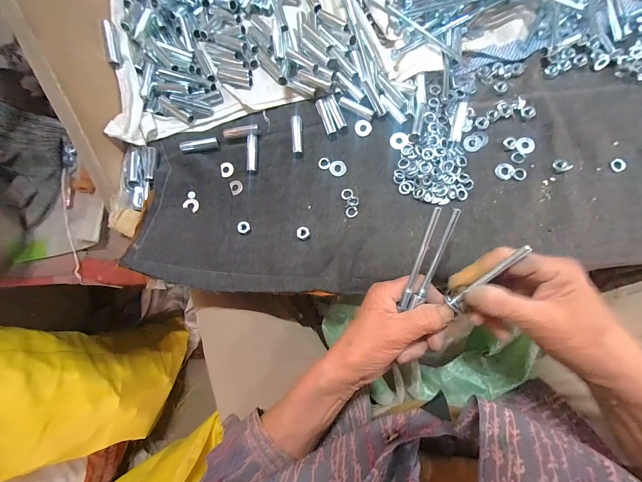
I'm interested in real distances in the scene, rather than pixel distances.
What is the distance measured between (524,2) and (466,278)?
34.4 cm

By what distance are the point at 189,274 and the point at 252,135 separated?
178mm

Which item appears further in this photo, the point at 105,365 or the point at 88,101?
the point at 105,365

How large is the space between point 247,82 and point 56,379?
64.4 cm

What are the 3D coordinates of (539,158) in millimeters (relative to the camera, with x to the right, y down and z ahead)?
(239, -90, 294)

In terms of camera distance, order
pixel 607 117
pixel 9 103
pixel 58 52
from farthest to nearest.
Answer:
1. pixel 9 103
2. pixel 607 117
3. pixel 58 52

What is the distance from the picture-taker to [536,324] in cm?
20.0

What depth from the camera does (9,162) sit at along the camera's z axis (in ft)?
1.143

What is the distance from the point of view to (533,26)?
31.7cm

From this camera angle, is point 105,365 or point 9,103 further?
point 105,365

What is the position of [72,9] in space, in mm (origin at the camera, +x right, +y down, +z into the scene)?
(-261, -243, 284)

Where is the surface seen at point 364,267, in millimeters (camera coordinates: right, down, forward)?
(47, 29, 289)

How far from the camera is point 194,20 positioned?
35.8 centimetres

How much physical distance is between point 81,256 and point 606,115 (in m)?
0.627

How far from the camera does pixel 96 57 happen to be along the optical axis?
304 millimetres

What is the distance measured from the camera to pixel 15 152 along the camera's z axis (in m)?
0.346

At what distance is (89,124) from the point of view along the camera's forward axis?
0.945ft

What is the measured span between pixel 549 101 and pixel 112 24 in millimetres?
509

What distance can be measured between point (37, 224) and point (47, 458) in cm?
44.9

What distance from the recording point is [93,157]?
0.948 feet

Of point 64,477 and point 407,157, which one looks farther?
point 64,477

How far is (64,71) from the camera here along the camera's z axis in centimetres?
26.7

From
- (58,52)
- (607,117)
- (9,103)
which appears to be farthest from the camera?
(9,103)
